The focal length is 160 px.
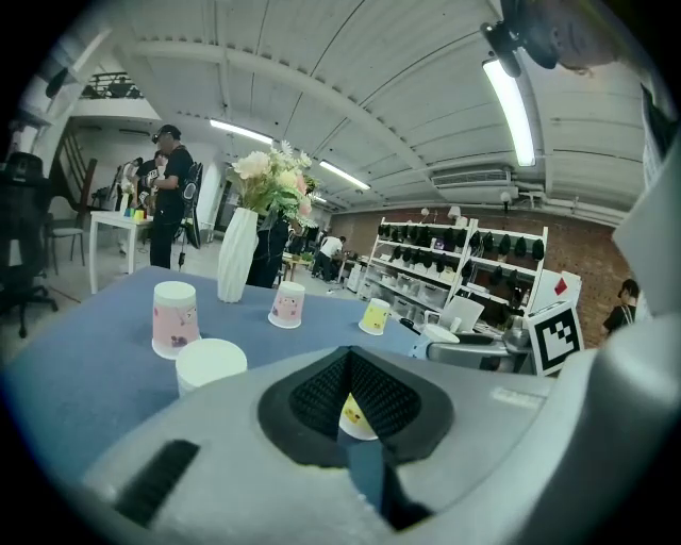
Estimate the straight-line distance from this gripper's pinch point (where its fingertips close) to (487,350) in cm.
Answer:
15.9

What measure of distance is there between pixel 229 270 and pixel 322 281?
4.033 metres

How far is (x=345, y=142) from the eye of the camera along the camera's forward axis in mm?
2507

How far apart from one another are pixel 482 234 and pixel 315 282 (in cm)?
349.0

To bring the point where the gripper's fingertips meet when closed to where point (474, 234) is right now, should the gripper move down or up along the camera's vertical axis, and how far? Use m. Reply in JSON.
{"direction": "up", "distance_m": 0.533}

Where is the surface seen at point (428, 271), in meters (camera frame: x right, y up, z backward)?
(1.345, -0.047, -2.459)

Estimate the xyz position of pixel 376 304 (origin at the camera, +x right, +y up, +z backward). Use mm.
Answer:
(80, -95, -416)

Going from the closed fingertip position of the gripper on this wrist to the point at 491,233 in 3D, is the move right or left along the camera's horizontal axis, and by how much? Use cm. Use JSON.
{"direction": "right", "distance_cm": 191.8}

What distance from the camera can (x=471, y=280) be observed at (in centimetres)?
226.0

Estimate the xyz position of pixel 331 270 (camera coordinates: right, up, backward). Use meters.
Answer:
(-0.403, -0.051, -4.475)

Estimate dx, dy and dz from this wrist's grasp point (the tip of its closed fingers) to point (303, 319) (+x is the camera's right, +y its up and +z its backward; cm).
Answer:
(-11.0, -7.0, -26.4)

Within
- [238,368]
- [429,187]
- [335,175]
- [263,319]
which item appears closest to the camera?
[238,368]

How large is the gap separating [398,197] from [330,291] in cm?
310.0

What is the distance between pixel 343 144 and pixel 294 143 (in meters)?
1.138

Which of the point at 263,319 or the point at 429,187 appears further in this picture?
the point at 429,187

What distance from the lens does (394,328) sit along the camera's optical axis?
0.496 metres

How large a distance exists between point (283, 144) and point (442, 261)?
101.55 inches

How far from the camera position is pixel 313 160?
3.431 metres

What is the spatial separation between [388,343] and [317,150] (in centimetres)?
386.2

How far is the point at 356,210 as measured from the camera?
531.1 centimetres

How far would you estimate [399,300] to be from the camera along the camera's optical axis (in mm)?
2793

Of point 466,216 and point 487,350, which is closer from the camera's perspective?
point 487,350

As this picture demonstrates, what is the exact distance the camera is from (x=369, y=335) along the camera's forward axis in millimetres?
397

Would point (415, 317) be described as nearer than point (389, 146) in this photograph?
No

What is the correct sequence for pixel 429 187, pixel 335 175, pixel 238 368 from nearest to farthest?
pixel 238 368
pixel 429 187
pixel 335 175

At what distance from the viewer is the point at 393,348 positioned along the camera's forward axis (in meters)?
0.360

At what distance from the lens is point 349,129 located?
83.84 inches
